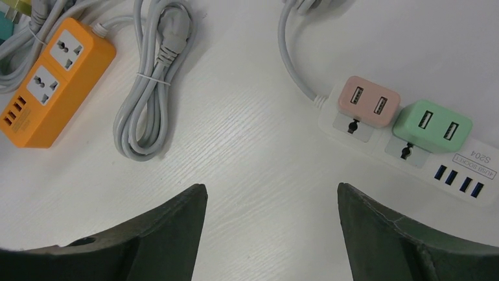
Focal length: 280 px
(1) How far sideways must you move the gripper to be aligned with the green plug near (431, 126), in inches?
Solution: 4.4 inches to the right
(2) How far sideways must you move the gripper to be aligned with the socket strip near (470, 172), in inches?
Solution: 6.4 inches to the right
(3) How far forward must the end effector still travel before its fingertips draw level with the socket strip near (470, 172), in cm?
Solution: ~5.3 centimeters
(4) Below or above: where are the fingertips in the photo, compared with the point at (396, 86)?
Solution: below
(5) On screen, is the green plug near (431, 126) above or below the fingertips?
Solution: above
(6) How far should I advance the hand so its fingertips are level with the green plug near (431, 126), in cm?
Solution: ~5.6 centimeters
